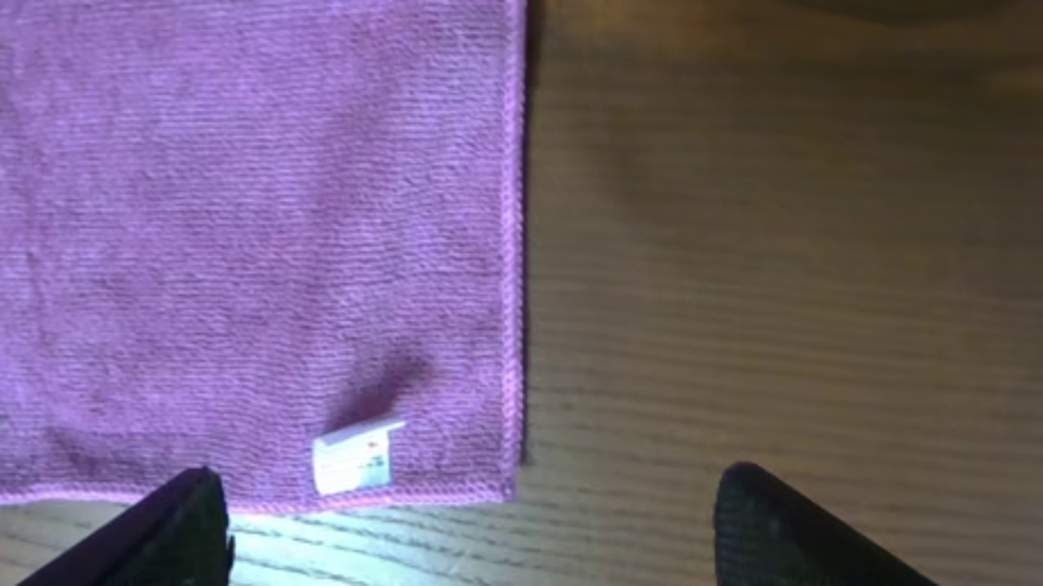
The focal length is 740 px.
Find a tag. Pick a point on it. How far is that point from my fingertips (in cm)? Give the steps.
Where the fingertips would meet: pixel (460, 524), depth: about 9.5 cm
Tag: pixel (349, 451), depth: about 19.8 cm
Ahead = object depth - fingertip depth = 19.8 - 9.5 = 10.3 cm
Right of the fingertips: about -3.0 cm
Down from the fingertips: about 1.8 cm
Distance = sqrt(ahead^2 + right^2 + down^2) = sqrt(10.3^2 + (-3.0)^2 + 1.8^2) = 10.9 cm
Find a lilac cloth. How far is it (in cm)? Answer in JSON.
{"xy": [134, 69], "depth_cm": 19.7}
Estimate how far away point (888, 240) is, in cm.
17.8
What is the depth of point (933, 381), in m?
0.181
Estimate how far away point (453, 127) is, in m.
0.187
